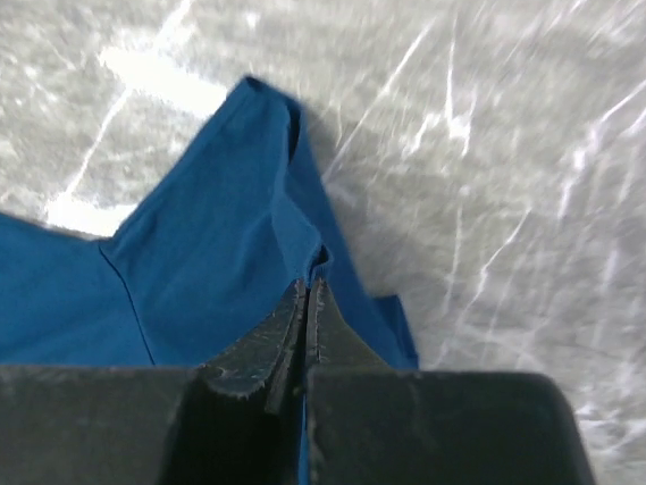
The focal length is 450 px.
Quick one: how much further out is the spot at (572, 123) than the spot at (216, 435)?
approx. 16.4 cm
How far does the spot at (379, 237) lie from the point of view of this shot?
approx. 23.1 cm
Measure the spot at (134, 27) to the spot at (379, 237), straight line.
approx. 17.6 cm
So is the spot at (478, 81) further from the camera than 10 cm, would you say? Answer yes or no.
yes
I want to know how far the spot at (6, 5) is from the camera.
approx. 25.3 cm
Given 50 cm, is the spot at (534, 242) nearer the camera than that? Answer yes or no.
yes
